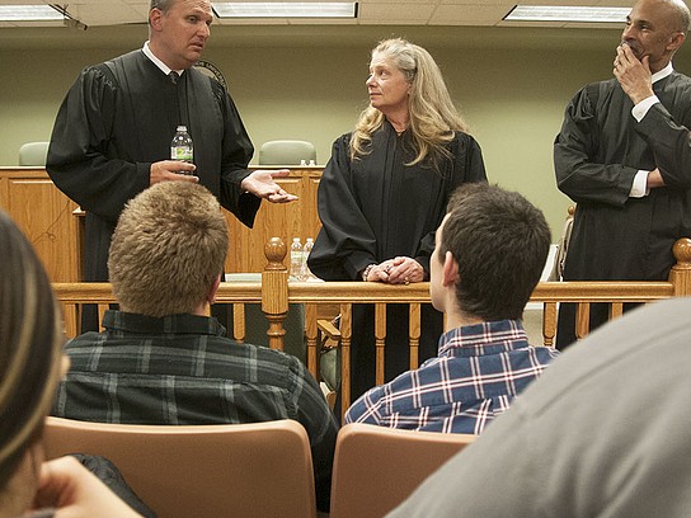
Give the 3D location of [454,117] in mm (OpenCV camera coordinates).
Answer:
(396, -515, 2834)

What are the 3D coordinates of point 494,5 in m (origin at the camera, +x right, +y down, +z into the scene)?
(1.43, -2.42, 7.44)

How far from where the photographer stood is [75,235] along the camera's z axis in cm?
693

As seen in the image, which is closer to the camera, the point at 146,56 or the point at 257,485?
the point at 257,485

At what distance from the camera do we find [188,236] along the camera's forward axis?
1589mm

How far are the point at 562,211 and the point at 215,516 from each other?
28.2 feet

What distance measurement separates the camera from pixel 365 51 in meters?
9.12

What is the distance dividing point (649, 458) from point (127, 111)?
2.73 meters

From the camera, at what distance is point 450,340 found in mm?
1495

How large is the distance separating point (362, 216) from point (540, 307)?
592 cm

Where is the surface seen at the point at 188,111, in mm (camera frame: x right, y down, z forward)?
(-591, -558, 2968)

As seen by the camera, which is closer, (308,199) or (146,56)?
(146,56)

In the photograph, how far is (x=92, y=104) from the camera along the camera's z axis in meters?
2.82

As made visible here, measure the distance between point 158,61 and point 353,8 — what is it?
5.21m

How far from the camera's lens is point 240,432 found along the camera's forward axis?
1245mm

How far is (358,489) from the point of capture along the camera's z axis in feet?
4.15

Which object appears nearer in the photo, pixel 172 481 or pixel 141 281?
pixel 172 481

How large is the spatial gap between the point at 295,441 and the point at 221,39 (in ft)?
26.2

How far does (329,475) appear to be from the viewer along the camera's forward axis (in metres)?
1.60

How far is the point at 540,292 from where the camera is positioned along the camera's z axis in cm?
238

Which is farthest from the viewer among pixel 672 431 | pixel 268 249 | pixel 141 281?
pixel 268 249

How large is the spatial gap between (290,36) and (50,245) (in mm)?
3409

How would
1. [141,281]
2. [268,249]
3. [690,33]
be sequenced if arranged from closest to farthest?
[141,281] → [268,249] → [690,33]
